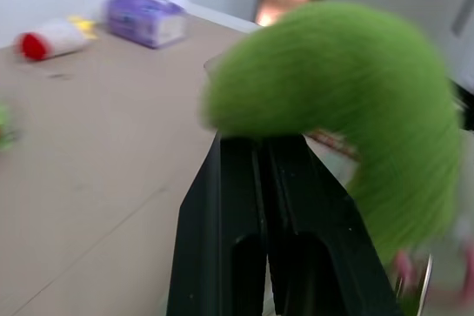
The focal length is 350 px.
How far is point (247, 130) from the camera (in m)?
0.074
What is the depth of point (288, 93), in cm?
6.9
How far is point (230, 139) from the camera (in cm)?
7.6
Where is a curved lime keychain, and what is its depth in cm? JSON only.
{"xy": [352, 93], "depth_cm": 6.7}
